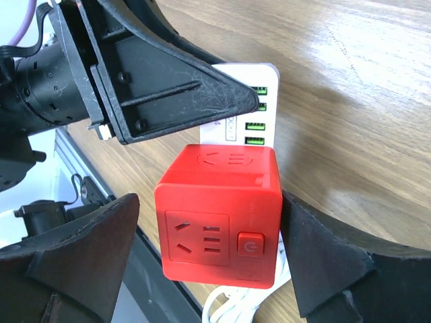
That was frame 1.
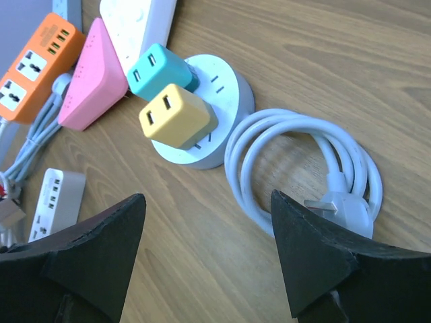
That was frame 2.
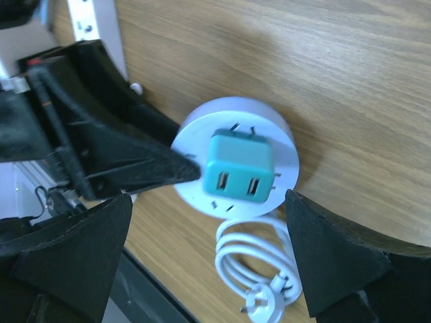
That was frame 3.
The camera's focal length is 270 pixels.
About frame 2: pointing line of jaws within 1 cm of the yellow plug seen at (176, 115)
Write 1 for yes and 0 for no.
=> 0
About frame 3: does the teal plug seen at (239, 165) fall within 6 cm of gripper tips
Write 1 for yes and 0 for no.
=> 1
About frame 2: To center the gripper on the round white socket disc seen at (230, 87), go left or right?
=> In the photo, the round white socket disc seen at (230, 87) is found to the right of the gripper.
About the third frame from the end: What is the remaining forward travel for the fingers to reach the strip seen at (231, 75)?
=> Projected onto the approach axis, the distance from the fingertips to the strip seen at (231, 75) comes to 6.2 cm.
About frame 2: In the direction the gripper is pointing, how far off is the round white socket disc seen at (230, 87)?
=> Only counting the approach direction, the round white socket disc seen at (230, 87) is forward of the fingertip plane by 10.0 cm.
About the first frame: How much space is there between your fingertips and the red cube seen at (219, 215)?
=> Measured from the fingertips, the red cube seen at (219, 215) is 2.9 cm away.
